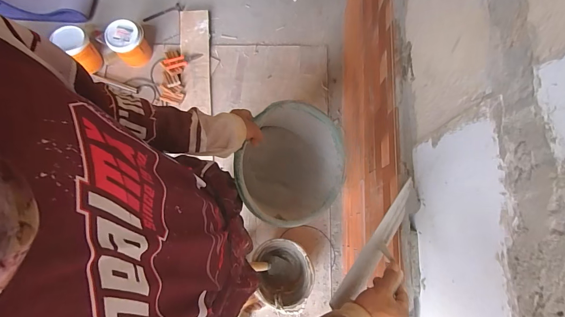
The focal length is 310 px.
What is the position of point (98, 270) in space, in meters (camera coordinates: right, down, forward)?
(-0.124, 0.076, 0.211)

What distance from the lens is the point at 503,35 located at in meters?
0.409

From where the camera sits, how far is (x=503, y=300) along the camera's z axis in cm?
39.1

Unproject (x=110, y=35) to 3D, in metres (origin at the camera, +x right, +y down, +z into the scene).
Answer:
(-0.777, -0.558, 1.424)

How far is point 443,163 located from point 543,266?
0.249 meters

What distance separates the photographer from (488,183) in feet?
1.422

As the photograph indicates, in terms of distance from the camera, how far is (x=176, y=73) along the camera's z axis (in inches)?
60.37

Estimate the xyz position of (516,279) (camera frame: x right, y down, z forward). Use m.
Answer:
(0.285, 0.148, 0.374)

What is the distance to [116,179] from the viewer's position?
0.248 m

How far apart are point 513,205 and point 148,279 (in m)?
0.418

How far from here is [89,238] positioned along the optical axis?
0.212 meters

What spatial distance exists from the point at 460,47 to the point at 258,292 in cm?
105.1

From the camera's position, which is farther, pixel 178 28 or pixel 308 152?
pixel 178 28

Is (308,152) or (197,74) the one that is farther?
(197,74)

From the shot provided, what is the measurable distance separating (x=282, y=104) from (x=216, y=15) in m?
1.221

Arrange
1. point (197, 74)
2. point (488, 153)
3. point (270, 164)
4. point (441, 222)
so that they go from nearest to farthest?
point (488, 153) < point (441, 222) < point (270, 164) < point (197, 74)

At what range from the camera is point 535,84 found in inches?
13.94

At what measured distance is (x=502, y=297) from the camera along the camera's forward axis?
1.286 ft

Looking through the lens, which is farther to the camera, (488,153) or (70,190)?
(488,153)

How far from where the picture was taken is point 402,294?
0.521 m

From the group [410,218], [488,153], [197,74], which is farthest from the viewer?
[197,74]

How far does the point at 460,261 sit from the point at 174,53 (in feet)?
4.921

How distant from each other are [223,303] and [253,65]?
4.229ft
